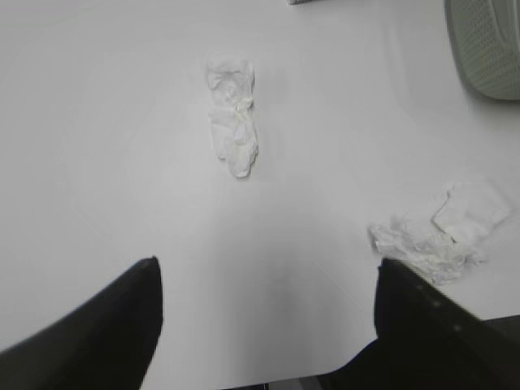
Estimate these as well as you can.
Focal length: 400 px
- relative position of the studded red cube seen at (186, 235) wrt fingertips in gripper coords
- I don't see any studded red cube in this image.
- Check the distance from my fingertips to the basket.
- approx. 28.8 cm
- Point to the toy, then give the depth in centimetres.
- I can't tell, because I don't see any toy.
